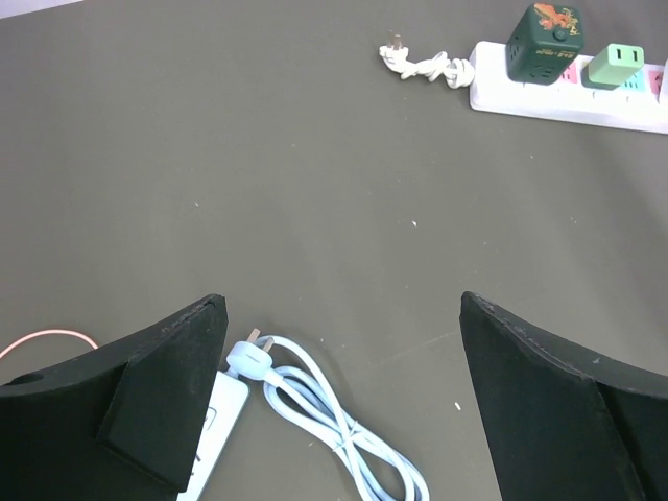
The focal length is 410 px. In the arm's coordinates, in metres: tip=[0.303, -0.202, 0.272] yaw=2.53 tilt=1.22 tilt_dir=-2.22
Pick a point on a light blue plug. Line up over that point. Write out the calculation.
Light blue plug: pixel (252, 358)
Where the gripper would land: (319, 361)
Error right in the picture ≈ -0.058 m
Error up in the picture ≈ -0.002 m
Picture right, in the arm's axes = (cos(yaw), sin(yaw)) = (cos(2.53), sin(2.53)) = (-0.819, 0.574)
Picture up, in the arm's axes = (-sin(yaw), cos(yaw)) = (-0.574, -0.819)
Move = error right × picture right + error up × picture up = -0.058 × (-0.819, 0.574) + (-0.002) × (-0.574, -0.819) = (0.049, -0.032) m
New position = tip + move = (0.303, -0.202) + (0.049, -0.032) = (0.352, -0.234) m
Distance to move = √(0.049² + (-0.032)²) = 0.059 m
Lined up before moving (within 0.02 m)? 0.059 ≥ 0.02, so no
